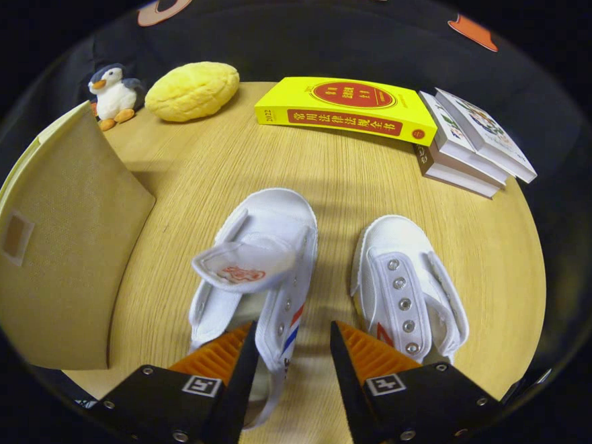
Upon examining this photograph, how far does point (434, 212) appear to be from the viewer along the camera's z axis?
0.806 ft

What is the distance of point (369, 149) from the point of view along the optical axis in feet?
0.98

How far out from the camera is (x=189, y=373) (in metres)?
0.07

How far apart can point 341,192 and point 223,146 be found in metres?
0.18

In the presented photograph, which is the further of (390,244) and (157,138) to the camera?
(157,138)

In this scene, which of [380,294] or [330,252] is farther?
[330,252]

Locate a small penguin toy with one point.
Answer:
(114, 94)

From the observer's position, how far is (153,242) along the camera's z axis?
0.21 m

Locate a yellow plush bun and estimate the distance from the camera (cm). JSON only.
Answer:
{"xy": [193, 91], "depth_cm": 25.3}

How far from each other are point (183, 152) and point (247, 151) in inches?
4.06

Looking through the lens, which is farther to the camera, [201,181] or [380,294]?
[201,181]

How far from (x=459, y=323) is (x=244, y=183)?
0.27 meters

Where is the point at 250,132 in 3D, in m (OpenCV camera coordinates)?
(-0.069, -0.158, 0.308)

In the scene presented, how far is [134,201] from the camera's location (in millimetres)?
192

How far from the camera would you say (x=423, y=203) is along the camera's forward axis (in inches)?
9.92

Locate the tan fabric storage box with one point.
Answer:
(65, 255)

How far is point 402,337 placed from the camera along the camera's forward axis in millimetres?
111

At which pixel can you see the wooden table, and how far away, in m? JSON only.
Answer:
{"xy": [179, 168], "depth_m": 0.269}

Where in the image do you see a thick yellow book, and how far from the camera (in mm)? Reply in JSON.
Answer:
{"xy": [347, 111], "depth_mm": 260}

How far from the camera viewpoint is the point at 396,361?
0.08m

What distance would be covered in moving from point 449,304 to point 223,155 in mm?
319

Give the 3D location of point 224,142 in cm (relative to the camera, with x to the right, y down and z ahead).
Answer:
(-10.5, -13.6, 29.6)
